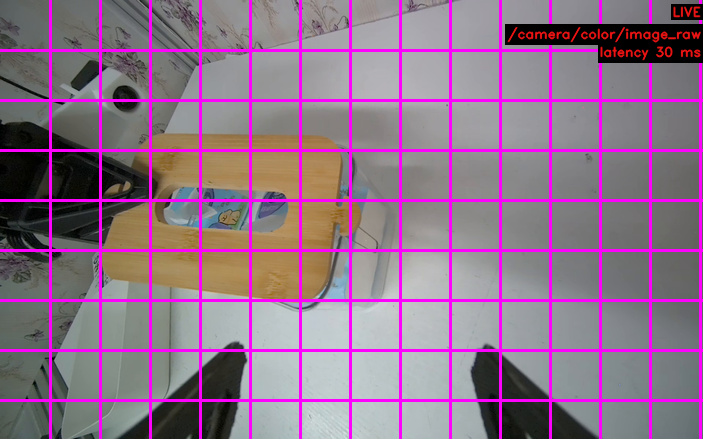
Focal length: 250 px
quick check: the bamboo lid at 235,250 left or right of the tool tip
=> Easy: left.
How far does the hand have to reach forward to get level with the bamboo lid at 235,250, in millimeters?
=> Approx. 77 mm.
